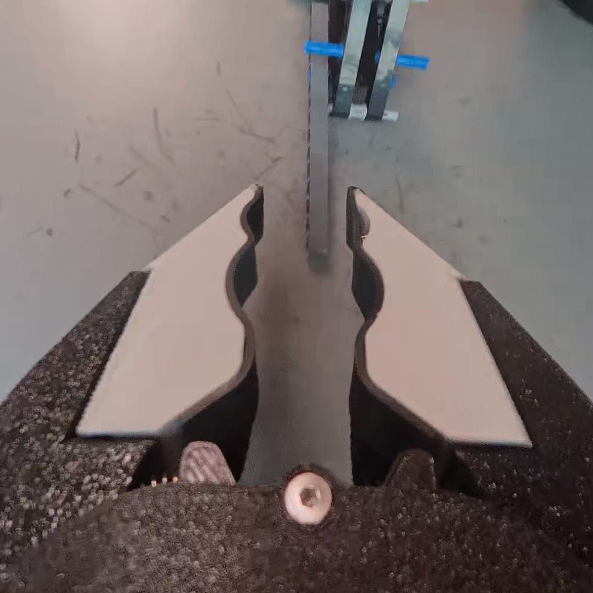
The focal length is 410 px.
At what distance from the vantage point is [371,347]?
8.0cm

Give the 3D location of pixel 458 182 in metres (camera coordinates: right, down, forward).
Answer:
(0.081, -0.058, 0.194)

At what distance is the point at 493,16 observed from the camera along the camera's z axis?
217mm

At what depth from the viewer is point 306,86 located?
18.7 cm

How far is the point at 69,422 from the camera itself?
69 mm

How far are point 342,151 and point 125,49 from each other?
0.110 m

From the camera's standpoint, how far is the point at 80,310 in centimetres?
15.5

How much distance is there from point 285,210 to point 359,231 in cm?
6.9

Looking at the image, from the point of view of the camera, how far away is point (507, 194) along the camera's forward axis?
7.80 inches

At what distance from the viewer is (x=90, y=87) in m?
0.166

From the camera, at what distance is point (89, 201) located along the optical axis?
0.160m

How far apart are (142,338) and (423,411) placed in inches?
2.08

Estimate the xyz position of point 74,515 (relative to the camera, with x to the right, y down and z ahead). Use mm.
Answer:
(-29, 27, 59)

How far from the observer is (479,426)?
0.067 m

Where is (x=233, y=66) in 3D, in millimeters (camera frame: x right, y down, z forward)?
(-30, -111, 181)

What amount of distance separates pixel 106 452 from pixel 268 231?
120mm
